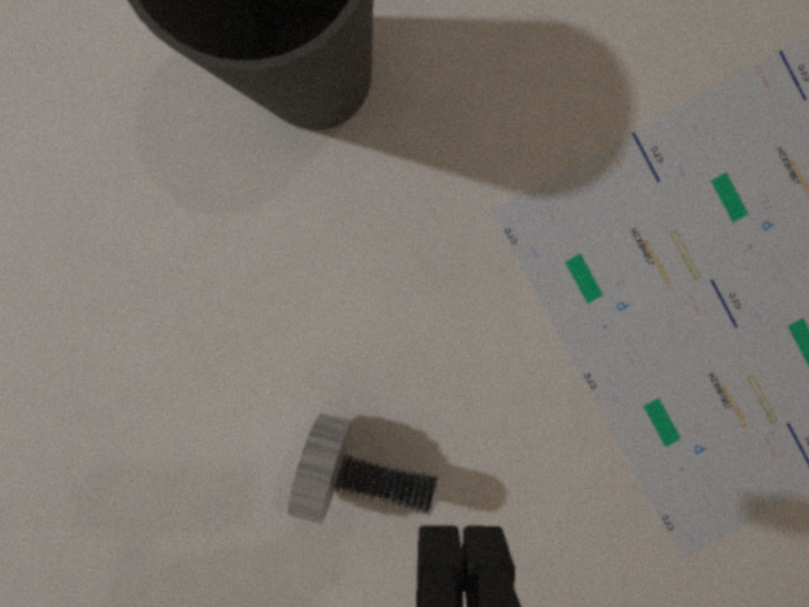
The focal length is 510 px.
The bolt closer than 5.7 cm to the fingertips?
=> no
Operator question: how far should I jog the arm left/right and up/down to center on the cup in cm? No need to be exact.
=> The end effector points straight at the cup after shifting 9 cm to the left and 20 cm up.
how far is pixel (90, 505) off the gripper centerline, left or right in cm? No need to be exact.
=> The lateral shift required before the jaws line up with pixel (90, 505) is 18 cm to the left.
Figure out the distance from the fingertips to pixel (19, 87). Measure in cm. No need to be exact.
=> The Euclidean distance from the gripper fingertips to pixel (19, 87) is 31 cm.
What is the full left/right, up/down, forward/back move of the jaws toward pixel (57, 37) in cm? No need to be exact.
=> Reaching pixel (57, 37) means the fingers travel 20 cm to the left, 20 cm up and 13 cm forward.
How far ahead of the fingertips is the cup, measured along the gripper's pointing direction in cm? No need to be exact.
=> Projected onto the approach axis, the distance from the fingertips to the cup comes to 11 cm.
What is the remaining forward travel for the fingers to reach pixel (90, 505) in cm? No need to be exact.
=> Moving straight along its axis, the tool tip reaches the level of pixel (90, 505) after 13 cm.
